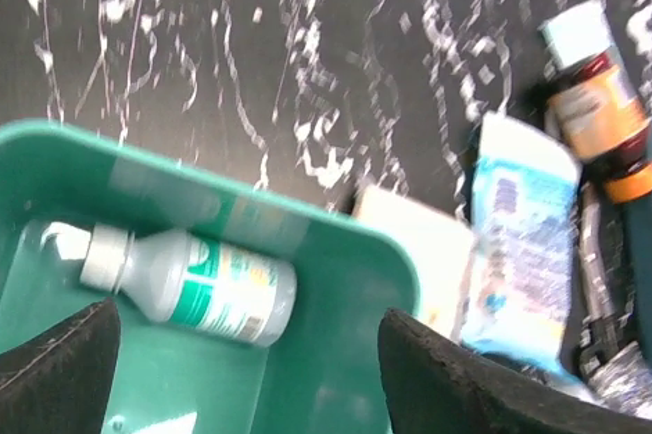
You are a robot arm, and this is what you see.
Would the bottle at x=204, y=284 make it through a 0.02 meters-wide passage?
No
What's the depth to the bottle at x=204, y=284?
24.8 centimeters
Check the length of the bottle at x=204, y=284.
9.7 centimeters
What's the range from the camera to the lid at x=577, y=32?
39.4 centimeters
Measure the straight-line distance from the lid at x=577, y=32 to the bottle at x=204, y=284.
34.6 centimeters
